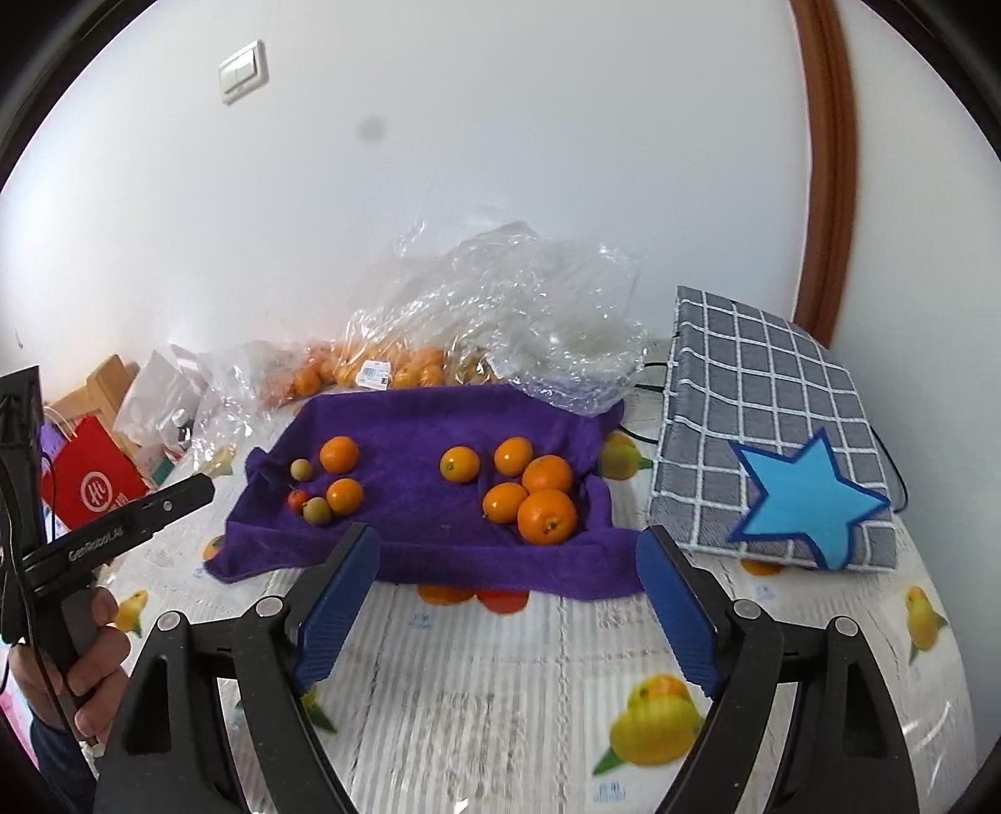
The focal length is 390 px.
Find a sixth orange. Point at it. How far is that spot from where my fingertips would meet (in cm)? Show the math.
Where the fingertips would meet: at (510, 533), depth ~ 12.9 cm
Sixth orange: at (458, 464), depth ~ 32.8 cm
Ahead = object depth - fingertip depth = 32.8 - 12.9 = 19.9 cm
Right of the fingertips ~ -4.3 cm
Down from the fingertips ~ -0.5 cm
Straight-line distance = sqrt(ahead**2 + right**2 + down**2) = sqrt(19.9**2 + (-4.3)**2 + (-0.5)**2) = 20.4 cm
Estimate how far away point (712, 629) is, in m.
0.065
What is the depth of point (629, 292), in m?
0.326
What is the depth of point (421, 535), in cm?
30.1
